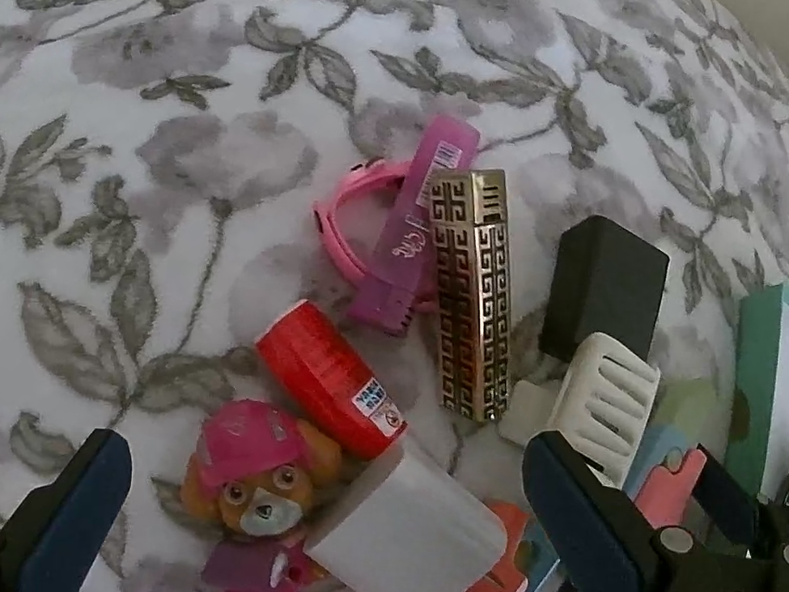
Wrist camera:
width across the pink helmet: 1.2 inches
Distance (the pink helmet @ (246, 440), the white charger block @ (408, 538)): 2.0 inches
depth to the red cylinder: 5.7 inches
